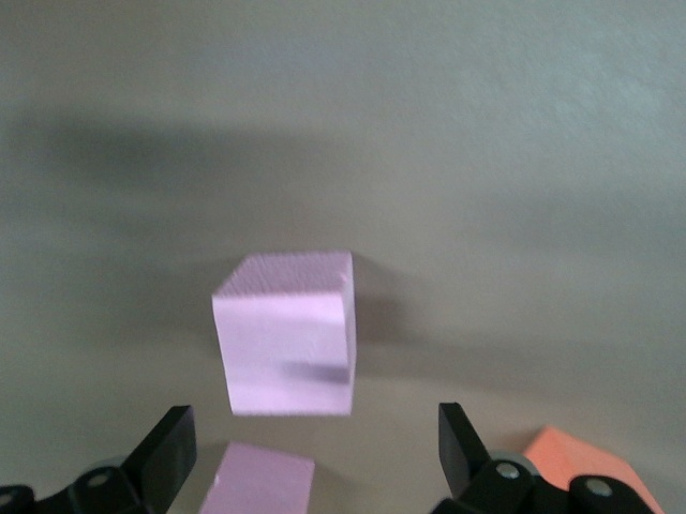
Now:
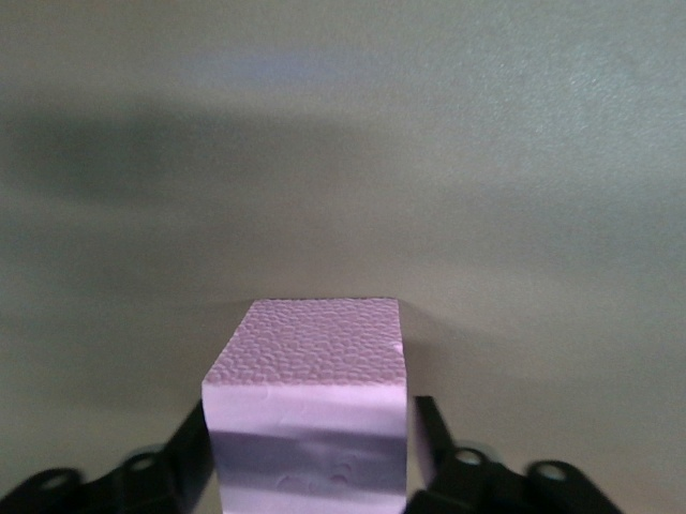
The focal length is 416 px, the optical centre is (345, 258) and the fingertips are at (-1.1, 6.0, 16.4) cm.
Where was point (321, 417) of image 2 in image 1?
[289, 317]
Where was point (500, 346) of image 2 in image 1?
[430, 287]
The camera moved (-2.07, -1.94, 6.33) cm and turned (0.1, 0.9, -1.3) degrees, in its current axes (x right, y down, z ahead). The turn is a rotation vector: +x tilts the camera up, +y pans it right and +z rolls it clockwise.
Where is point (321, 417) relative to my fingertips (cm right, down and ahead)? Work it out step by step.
In image 1: (289, 317)
Lens distortion: small
With the camera's turn undone = (289, 317) rotated by (-0.1, -0.9, 1.3) degrees = (281, 317)
Parallax in y = 317 - 417 = -100 px
Pixels from centre = 317 - 258 = 59 px
Depth = (focal length × move down - pixels from centre × move ahead) / parallax = (416 × (-1.94) - 59 × 6.33) / (-100) = (-807.04 - 373.47) / (-100) = -1180.51 / (-100) = 11.8 cm
Right of the camera = (x - centre x) × depth / focal length = (321 - 345) × 11.8 / 416 = -0.7 cm
Down from the camera = (y - centre y) × depth / focal length = (417 - 258) × 11.8 / 416 = 4.5 cm
Offset = (right, down, depth) - fingertips = (-0.7, 4.5, 11.8) - (-1.1, 6.0, 16.4) = (0.4, -1.5, -4.6) cm
Would closing now pinch that exact spot? no
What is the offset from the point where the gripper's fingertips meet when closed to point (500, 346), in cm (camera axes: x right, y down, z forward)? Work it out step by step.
In image 1: (430, 287)
Lens distortion: small
With the camera's turn undone = (430, 287) rotated by (-0.1, -0.9, 1.3) degrees = (423, 289)
Parallax in x = 423 - 500 = -77 px
Pixels from centre = 423 - 345 = 78 px
Depth = (focal length × move right - pixels from centre × move ahead) / parallax = (416 × (-2.07) - 78 × 6.33) / (-77) = (-861.12 - 493.74) / (-77) = -1354.86 / (-77) = 17.6 cm
Right of the camera = (x - centre x) × depth / focal length = (500 - 345) × 17.6 / 416 = 6.6 cm
Down from the camera = (y - centre y) × depth / focal length = (346 - 258) × 17.6 / 416 = 3.7 cm
Offset = (right, down, depth) - fingertips = (6.6, 3.7, 17.6) - (-1.1, 6.0, 16.4) = (7.7, -2.3, 1.2) cm
Would closing now pinch that exact spot? no
